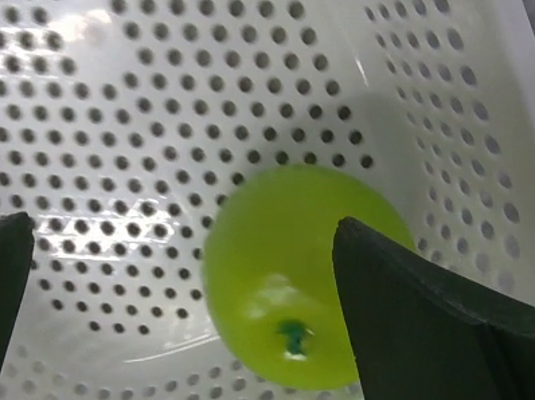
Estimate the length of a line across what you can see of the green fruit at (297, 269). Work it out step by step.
Physical size ≈ 7.7 cm
Opposite edges: (255, 371), (339, 172)
Apparent size = √((339 - 255)² + (371 - 172)²) = 216 px
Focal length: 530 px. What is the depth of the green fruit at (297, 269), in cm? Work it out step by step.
Depth = focal length · physical size / apparent size = 530 · 7.7 / 216 = 18.9 cm
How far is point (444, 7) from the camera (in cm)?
15.1
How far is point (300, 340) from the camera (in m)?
0.169
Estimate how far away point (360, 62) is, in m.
0.215
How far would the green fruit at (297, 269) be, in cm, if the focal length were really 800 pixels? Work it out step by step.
Depth = focal length · physical size / apparent size = 800 · 7.7 / 216 = 28.5 cm
